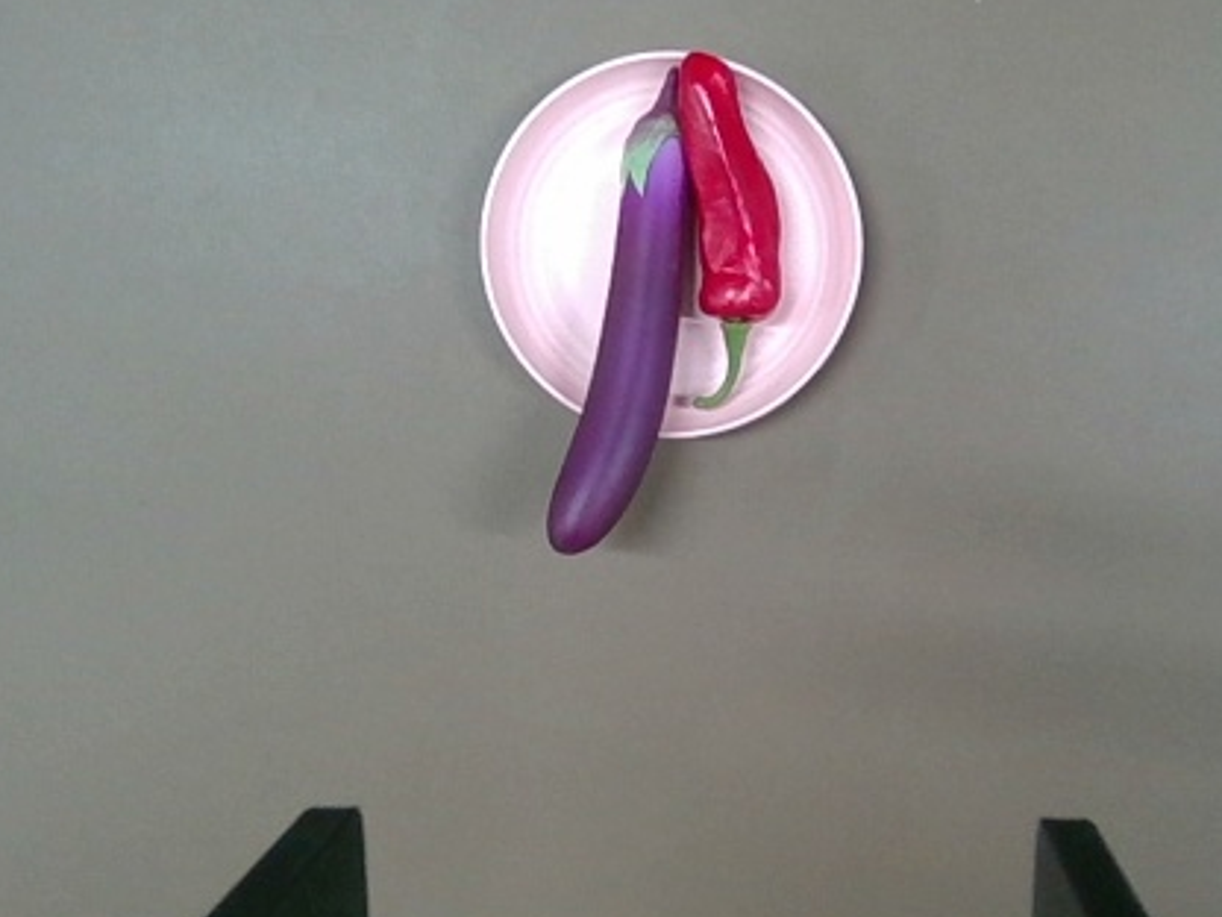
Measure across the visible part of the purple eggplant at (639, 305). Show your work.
Real span ≈ 21.6 cm
Endpoints: (589, 548), (677, 128)
Apparent span = sqrt((677 - 589)^2 + (548 - 128)^2) = 429 px
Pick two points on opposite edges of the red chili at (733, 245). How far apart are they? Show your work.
Real span ≈ 15.2 cm
Endpoints: (724, 64), (740, 363)
Apparent span = sqrt((740 - 724)^2 + (363 - 64)^2) = 299 px
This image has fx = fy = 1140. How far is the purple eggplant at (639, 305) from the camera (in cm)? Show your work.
Distance = focal length * real span / apparent span = 1140 * 21.6 / 429 = 57.4 cm
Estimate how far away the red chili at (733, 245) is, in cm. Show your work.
Distance = focal length * real span / apparent span = 1140 * 15.2 / 299 = 58.0 cm
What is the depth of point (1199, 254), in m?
0.62
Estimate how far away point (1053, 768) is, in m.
0.65
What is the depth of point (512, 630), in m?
0.64
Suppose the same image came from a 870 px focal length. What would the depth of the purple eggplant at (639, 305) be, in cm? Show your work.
Distance = focal length * real span / apparent span = 870 * 21.6 / 429 = 43.8 cm
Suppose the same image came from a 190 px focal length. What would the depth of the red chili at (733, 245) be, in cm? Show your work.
Distance = focal length * real span / apparent span = 190 * 15.2 / 299 = 9.7 cm
